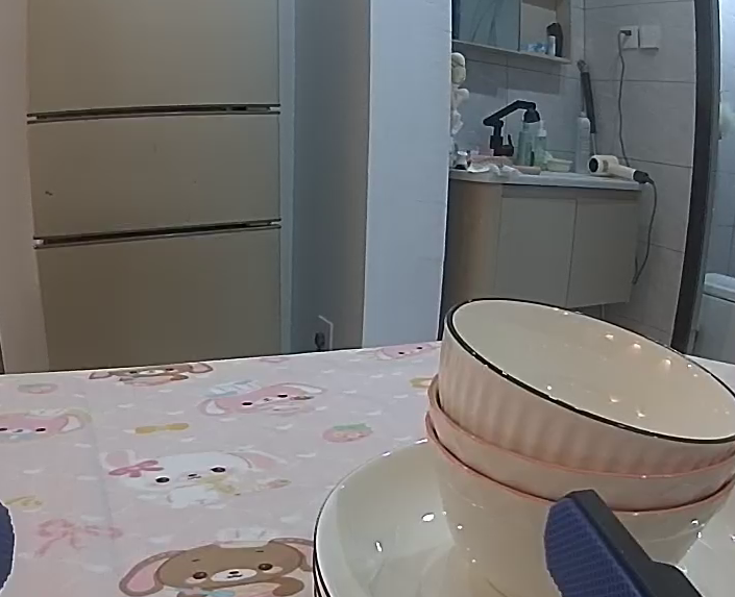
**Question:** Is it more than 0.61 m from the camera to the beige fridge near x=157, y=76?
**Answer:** Yes

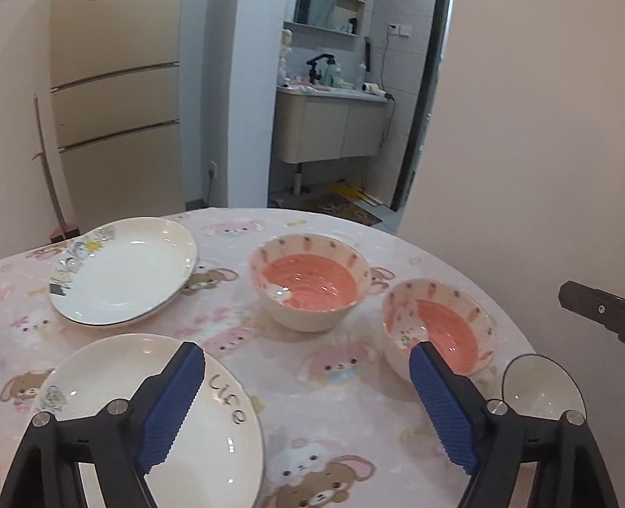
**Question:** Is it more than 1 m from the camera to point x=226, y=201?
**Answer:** Yes

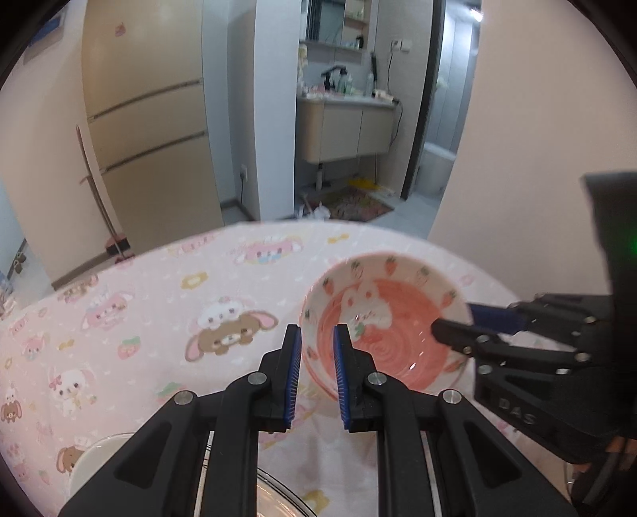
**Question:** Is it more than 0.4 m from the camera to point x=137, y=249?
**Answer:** Yes

